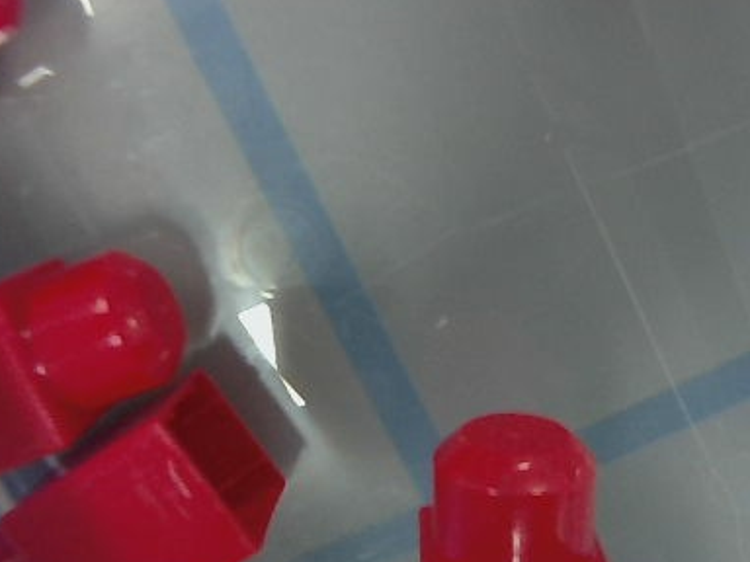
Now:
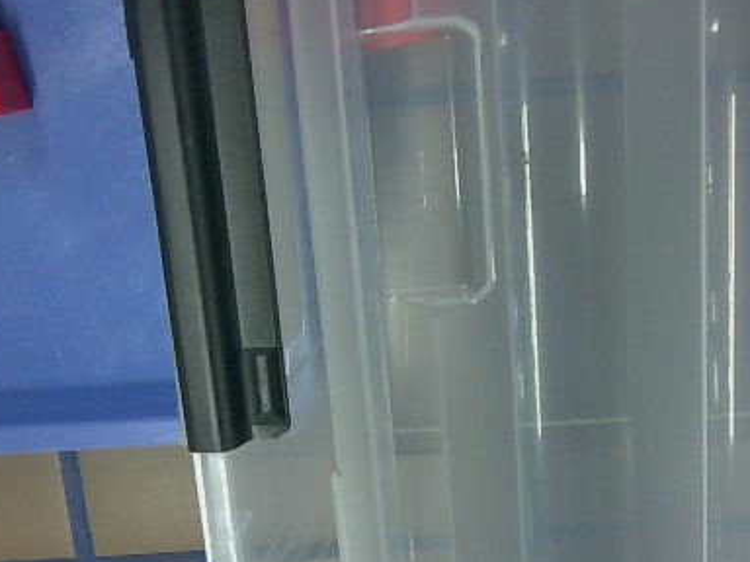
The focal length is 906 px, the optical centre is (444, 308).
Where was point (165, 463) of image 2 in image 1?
out of view
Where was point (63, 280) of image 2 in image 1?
out of view
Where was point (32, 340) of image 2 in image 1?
out of view
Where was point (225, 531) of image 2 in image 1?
out of view
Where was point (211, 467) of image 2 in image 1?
out of view
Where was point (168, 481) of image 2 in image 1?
out of view
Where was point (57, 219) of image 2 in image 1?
out of view
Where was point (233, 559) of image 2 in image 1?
out of view
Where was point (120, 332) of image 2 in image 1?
out of view
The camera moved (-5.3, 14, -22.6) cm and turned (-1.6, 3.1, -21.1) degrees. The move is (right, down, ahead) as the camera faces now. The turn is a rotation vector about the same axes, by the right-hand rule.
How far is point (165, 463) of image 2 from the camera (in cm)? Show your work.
In image 1: out of view, so can't triangulate
Depth: about 47.1 cm
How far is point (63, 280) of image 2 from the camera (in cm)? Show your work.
In image 1: out of view, so can't triangulate
Depth: about 44.5 cm
